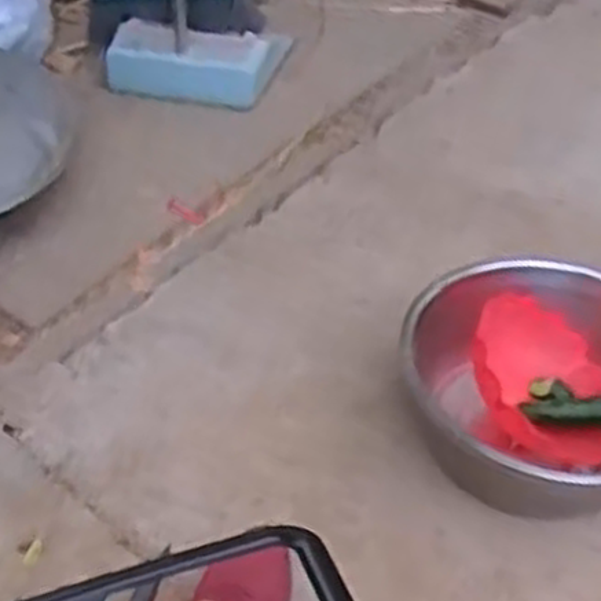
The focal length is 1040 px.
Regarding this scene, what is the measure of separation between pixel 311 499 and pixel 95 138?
2.368 feet

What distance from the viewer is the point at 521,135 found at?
158.7 cm

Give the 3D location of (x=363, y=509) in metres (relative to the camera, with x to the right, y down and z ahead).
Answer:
(0.065, 0.218, 1.073)

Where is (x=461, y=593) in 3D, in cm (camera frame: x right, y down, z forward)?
(15.8, 28.9, 102.1)

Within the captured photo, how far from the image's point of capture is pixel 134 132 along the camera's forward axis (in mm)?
1536

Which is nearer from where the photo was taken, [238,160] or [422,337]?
[422,337]

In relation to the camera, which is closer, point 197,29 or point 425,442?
point 425,442

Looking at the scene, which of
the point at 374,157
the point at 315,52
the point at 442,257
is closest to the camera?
the point at 442,257

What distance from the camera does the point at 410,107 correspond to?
1647 mm

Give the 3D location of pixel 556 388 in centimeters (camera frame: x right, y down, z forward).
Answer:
(28.5, 10.0, 119.1)

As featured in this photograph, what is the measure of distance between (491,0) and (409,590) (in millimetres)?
1313

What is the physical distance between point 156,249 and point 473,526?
0.578 m

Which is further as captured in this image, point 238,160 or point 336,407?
point 238,160

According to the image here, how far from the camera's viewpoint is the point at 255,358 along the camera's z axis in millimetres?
1229

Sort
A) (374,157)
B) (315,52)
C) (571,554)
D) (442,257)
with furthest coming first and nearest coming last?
(315,52) → (374,157) → (442,257) → (571,554)

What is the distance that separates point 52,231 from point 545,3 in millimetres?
1053

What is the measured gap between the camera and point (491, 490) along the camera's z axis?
1.113 meters

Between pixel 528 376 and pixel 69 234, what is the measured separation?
63.8 centimetres

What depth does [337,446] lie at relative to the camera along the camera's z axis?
1128 mm

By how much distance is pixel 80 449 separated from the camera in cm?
111.9

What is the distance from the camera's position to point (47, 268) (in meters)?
1.374

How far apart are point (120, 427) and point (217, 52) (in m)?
0.725

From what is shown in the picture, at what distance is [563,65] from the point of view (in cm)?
175.0
